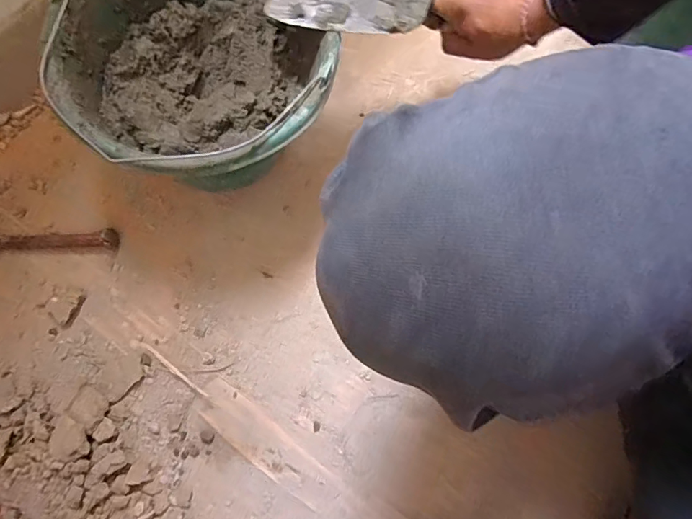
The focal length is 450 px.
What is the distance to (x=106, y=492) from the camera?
1.444 ft

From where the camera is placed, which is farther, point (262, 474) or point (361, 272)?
point (262, 474)

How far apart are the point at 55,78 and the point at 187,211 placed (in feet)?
0.677

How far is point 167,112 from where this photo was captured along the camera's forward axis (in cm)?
44.4

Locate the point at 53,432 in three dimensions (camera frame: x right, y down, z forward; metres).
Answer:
(-0.304, 0.180, 0.446)

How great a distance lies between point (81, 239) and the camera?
1.643 ft

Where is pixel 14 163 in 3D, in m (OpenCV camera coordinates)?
(-0.421, -0.122, 0.539)

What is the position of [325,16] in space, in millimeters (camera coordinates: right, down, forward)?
(-20, -229, 428)

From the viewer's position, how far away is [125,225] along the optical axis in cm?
53.4

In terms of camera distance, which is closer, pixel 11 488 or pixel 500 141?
pixel 500 141

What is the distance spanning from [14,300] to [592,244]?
0.581m

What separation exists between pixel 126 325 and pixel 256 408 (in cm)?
17.6

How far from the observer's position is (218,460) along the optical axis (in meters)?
0.477

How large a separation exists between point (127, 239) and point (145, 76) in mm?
191

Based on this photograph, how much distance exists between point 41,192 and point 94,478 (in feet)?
1.131

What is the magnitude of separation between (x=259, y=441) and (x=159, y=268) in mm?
230

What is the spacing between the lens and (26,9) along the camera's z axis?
493 mm

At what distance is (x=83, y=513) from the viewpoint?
43.6 centimetres

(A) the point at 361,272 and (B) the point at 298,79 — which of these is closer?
(A) the point at 361,272

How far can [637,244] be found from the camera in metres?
0.150

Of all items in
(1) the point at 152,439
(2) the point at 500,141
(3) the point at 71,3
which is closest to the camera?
(2) the point at 500,141

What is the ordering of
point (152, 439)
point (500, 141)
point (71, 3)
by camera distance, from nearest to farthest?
point (500, 141) → point (71, 3) → point (152, 439)

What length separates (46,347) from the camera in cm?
48.2
